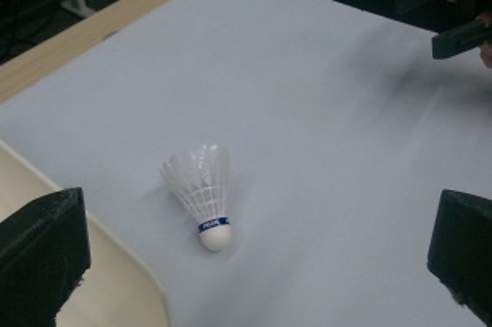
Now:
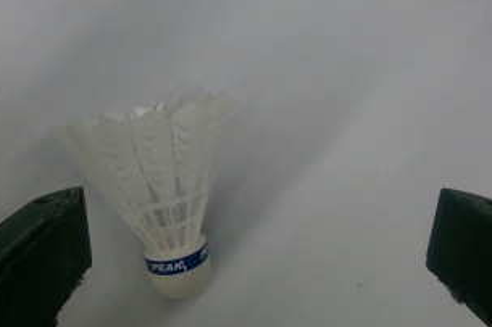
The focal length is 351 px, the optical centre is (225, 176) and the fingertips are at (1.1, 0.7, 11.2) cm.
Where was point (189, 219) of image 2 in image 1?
[215, 202]
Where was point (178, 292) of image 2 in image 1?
[213, 244]
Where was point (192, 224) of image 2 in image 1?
[217, 206]
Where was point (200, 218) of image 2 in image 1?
[224, 201]
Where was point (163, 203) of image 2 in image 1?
[198, 190]
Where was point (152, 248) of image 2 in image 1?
[199, 218]
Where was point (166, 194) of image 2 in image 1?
[198, 185]
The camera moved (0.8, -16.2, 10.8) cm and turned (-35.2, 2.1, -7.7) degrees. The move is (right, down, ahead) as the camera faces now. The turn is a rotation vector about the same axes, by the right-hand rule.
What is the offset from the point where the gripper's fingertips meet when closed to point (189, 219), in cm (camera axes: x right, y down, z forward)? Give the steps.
In image 1: (215, 202)
Lens distortion: small
Without the rotation = (215, 202) rotated by (35.2, -2.1, 7.7) degrees = (212, -37)
Disparity in y = -37 − 219 = -256 px
Pixels from centre = -37 − 176 = -213 px
Depth = (focal length × move down − pixels from centre × move ahead) ÷ disparity = (351 × (-16.2) − (-213) × 10.8) ÷ (-256) = (-5686.2 − (-2300.4)) ÷ (-256) = -3385.8 ÷ (-256) = 13.2 cm
Right of the camera = (x − centre x) × depth ÷ focal length = (189 − 225) × 13.2 ÷ 351 = -1.4 cm
Down from the camera = (y − centre y) × depth ÷ focal length = (219 − 176) × 13.2 ÷ 351 = 1.6 cm
Offset = (right, down, depth) − fingertips = (-1.4, 1.6, 13.2) − (1.1, 0.7, 11.2) = (-2.5, 0.9, 2.0) cm
Would closing now pinch that exact spot? no
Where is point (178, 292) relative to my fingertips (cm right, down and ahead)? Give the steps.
In image 1: (213, 244)
Lens distortion: small
Without the rotation = (213, 244) rotated by (35.2, -2.1, 7.7) degrees = (204, 15)
Disparity in y = 15 − 292 = -277 px
Pixels from centre = 15 − 176 = -161 px
Depth = (focal length × move down − pixels from centre × move ahead) ÷ disparity = (351 × (-16.2) − (-161) × 10.8) ÷ (-277) = (-5686.2 − (-1738.8)) ÷ (-277) = -3947.4 ÷ (-277) = 14.3 cm
Right of the camera = (x − centre x) × depth ÷ focal length = (178 − 225) × 14.3 ÷ 351 = -1.9 cm
Down from the camera = (y − centre y) × depth ÷ focal length = (292 − 176) × 14.3 ÷ 351 = 4.7 cm
Offset = (right, down, depth) − fingertips = (-1.9, 4.7, 14.3) − (1.1, 0.7, 11.2) = (-3.0, 4.0, 3.1) cm
Would closing now pinch that exact spot? no
